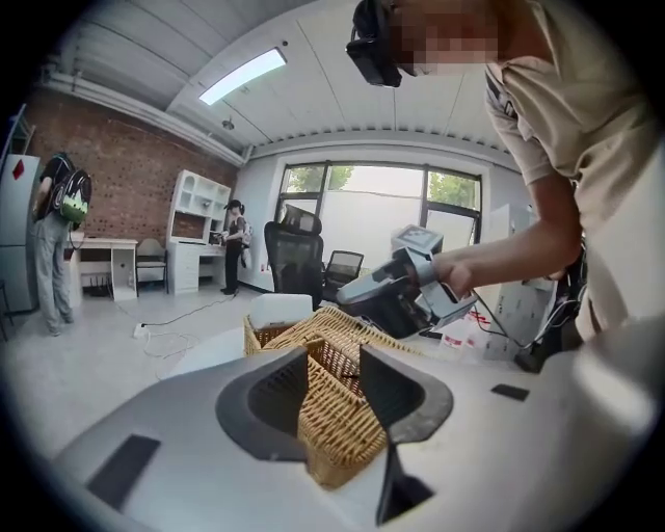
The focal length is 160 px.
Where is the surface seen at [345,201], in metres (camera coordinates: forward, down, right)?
(2.657, -1.204, 0.186)

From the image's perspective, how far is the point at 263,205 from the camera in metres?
2.797

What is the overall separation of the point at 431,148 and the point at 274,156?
2.875m

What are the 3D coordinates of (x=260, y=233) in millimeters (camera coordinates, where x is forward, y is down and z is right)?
(2844, -688, -1454)

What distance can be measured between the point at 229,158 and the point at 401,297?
12.936 feet

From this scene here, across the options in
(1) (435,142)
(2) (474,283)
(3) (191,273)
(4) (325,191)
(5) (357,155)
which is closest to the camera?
(2) (474,283)

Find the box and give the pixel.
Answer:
[338, 437]

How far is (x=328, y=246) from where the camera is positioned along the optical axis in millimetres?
2787

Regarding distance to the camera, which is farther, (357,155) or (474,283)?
(357,155)

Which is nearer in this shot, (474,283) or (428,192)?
(474,283)

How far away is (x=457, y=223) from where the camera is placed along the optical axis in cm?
208.8

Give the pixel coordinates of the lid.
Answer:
(334, 324)

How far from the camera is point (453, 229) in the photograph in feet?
6.937

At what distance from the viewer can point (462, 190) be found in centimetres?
203.2

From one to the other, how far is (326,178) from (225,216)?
87.10 inches

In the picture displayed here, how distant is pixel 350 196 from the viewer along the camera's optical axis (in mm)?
2628

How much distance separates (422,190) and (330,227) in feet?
5.450

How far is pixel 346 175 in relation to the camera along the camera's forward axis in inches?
103.60

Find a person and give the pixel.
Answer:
[52, 240]

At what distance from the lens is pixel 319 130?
2151mm
